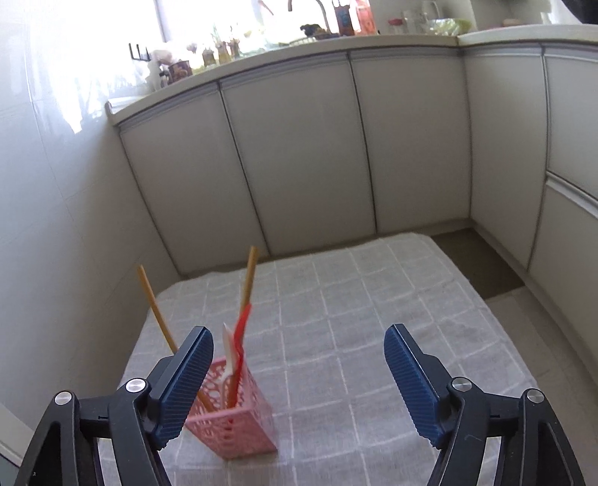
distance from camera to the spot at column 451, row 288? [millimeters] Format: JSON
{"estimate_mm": 387}
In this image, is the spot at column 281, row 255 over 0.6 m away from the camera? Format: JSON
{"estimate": true}
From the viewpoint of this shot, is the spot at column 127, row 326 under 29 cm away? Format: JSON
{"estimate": false}
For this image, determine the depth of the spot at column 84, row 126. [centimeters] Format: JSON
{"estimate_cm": 57.7}
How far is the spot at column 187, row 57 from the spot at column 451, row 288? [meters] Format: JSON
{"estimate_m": 1.466}
